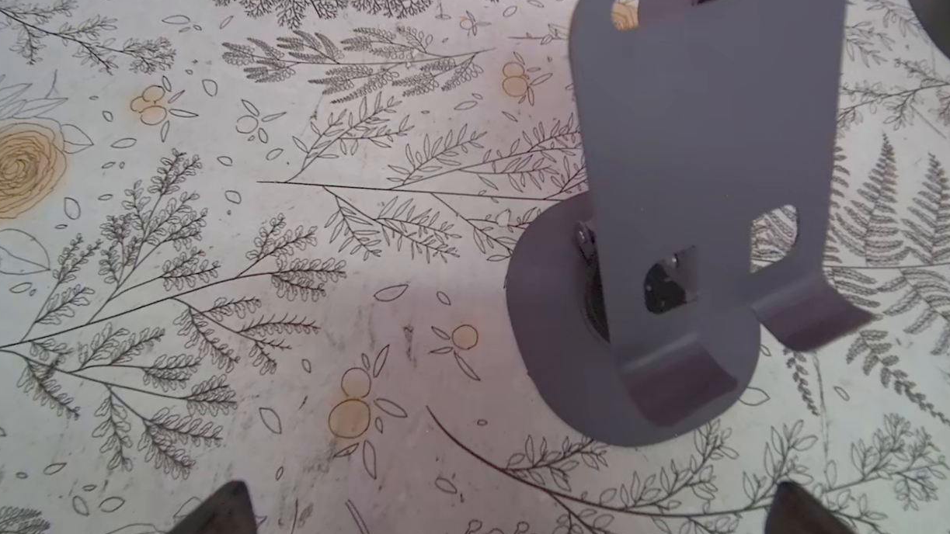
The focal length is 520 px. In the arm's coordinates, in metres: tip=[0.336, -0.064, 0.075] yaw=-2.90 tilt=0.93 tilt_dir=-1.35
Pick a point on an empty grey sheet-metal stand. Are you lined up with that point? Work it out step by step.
Empty grey sheet-metal stand: pixel (701, 174)
Spot straight below the gripper: (504, 505)
Offset right in the image ≈ 0.039 m
Offset up in the image ≈ 0.056 m
Image right, in the arm's axes = (cos(yaw), sin(yaw)) = (cos(-2.90), sin(-2.90)) = (-0.971, -0.239)
Image up, in the arm's axes = (-sin(yaw), cos(yaw)) = (0.239, -0.971)
Move = offset right × image right + offset up × image up = 0.039 × (-0.971, -0.239) + 0.056 × (0.239, -0.971) = (-0.024, -0.064) m
New position = tip + move = (0.336, -0.064) + (-0.024, -0.064) = (0.312, -0.128) m
Length of the move = √((-0.024)² + (-0.064)²) = 0.068 m
Lined up (within 0.02 m)? 0.068 ≥ 0.02, so no
